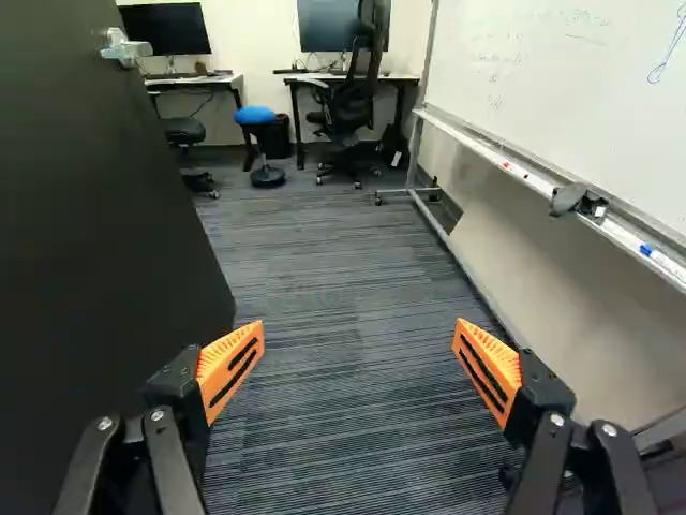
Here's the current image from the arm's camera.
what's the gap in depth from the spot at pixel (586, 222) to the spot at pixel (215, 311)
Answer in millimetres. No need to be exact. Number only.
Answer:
375
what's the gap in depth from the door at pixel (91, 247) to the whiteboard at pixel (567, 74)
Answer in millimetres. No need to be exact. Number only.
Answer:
257
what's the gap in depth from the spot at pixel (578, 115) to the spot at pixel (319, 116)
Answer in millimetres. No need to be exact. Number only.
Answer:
1495
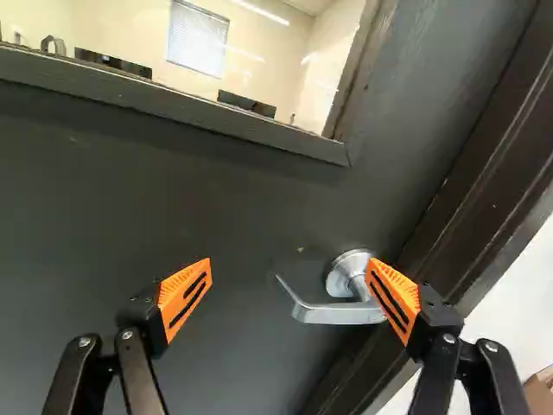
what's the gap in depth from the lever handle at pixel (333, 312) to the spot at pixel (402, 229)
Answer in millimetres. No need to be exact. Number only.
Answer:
60
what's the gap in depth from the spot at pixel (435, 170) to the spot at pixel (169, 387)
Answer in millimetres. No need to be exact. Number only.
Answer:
81
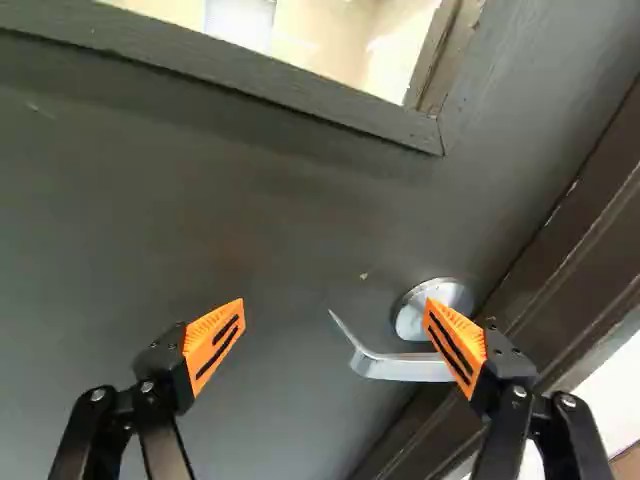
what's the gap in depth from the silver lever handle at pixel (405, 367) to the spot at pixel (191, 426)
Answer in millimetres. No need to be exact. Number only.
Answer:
99
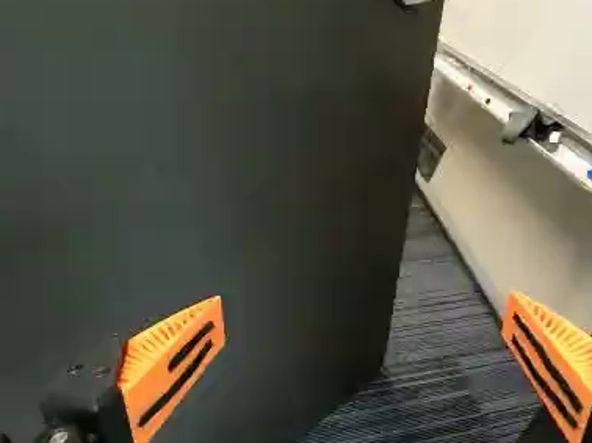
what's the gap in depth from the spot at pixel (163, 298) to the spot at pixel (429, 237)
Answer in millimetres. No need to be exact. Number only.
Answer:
1032
